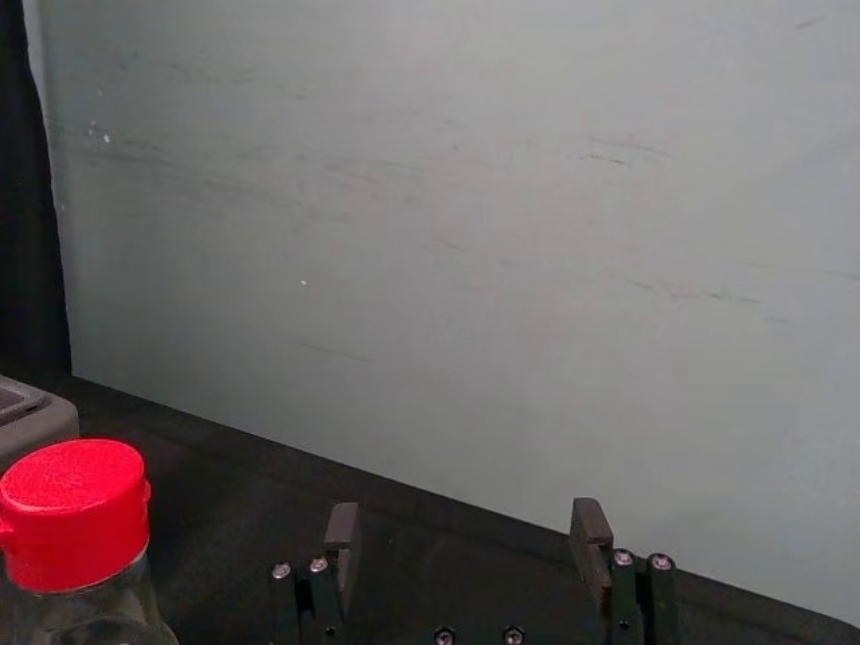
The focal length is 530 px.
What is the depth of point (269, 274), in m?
0.736
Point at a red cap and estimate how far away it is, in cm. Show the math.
Pixel: (75, 496)
Edges: (74, 441), (74, 587)
Size in pixels = 587 - 441 = 146 px
True size ≈ 3.4 cm
Depth = focal length × true size / size in pixels = 530 × 3.4 / 146 = 12.3 cm
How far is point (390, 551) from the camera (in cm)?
34.7
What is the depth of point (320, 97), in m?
0.644
